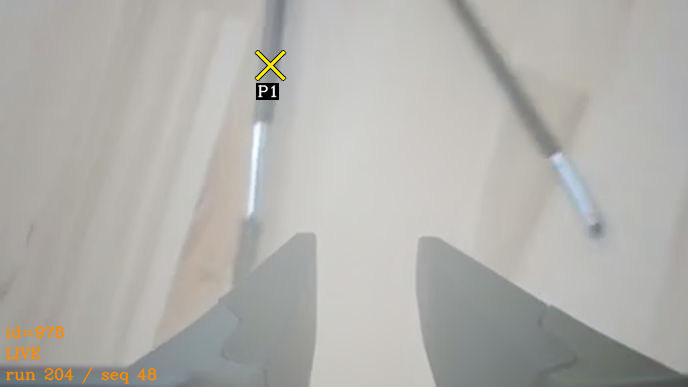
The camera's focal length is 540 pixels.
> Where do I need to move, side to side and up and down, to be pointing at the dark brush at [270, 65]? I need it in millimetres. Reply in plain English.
Approximately 29 millimeters left and 28 millimeters up.
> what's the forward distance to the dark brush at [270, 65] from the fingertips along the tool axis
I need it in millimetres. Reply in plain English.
Around 80 millimeters to go.
